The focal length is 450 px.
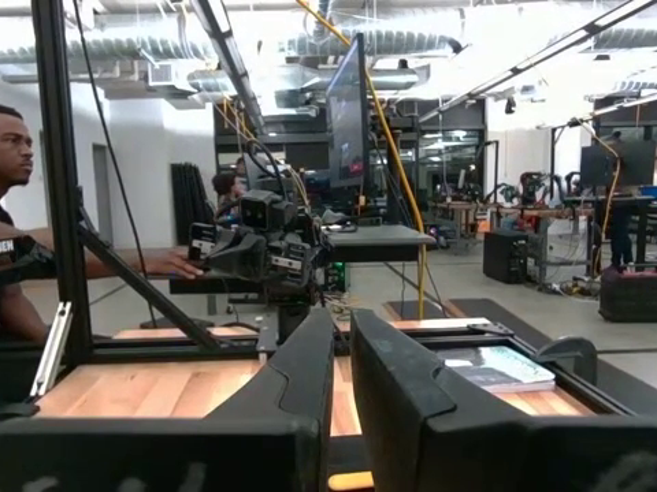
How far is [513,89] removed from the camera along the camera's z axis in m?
5.508

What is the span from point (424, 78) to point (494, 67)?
2.681 feet

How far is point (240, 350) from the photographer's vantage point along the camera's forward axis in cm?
74.6

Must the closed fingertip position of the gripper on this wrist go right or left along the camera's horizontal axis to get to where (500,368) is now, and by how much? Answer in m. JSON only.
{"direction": "right", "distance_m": 0.253}

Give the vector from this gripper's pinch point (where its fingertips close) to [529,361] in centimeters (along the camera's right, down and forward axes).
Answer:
(30.3, 15.9, 58.6)

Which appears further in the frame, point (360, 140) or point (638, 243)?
point (638, 243)

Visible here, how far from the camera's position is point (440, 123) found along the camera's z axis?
5.643 metres

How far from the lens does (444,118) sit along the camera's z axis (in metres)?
5.654

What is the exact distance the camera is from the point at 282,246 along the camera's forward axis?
1.945ft

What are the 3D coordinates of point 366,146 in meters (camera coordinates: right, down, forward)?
(0.093, -0.250, 1.126)

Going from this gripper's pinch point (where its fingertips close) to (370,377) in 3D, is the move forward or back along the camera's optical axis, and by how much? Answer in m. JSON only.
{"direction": "back", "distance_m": 0.021}

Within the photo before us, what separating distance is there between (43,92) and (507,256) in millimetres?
4642

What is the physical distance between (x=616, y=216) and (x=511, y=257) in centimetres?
98.0

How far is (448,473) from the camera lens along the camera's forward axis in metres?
0.055

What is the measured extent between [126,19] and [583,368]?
4.560 meters

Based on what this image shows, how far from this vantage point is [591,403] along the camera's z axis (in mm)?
561

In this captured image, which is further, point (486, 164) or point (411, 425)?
point (486, 164)

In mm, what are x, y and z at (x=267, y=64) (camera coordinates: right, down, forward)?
(-679, -2005, 4862)

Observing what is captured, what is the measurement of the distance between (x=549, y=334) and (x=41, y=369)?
3.327 m

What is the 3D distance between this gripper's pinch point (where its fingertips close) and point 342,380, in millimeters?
570

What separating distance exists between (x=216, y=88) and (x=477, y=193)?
3422 millimetres

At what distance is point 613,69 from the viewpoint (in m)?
5.384

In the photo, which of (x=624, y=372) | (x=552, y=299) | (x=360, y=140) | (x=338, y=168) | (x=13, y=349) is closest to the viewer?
(x=13, y=349)

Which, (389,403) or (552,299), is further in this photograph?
(552,299)

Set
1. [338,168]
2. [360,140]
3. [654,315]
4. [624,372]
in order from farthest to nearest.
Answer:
[654,315] → [624,372] → [338,168] → [360,140]

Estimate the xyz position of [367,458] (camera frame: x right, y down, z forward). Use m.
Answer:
(0.040, 0.220, 0.458)

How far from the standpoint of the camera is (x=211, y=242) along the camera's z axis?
586 mm
